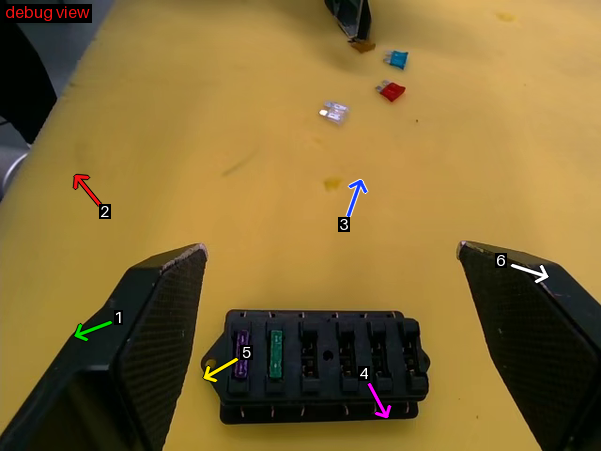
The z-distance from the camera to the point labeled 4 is 17.1 cm.
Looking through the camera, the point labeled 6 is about 7.1 cm away.
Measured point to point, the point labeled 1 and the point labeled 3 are 20.8 cm apart.
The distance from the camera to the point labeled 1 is 6.2 cm.
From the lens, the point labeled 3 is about 24.9 cm away.
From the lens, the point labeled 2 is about 22.1 cm away.
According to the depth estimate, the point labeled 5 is 18.2 cm from the camera.
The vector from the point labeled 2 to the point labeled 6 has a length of 23.9 cm.
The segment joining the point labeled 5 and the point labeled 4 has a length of 8.9 cm.
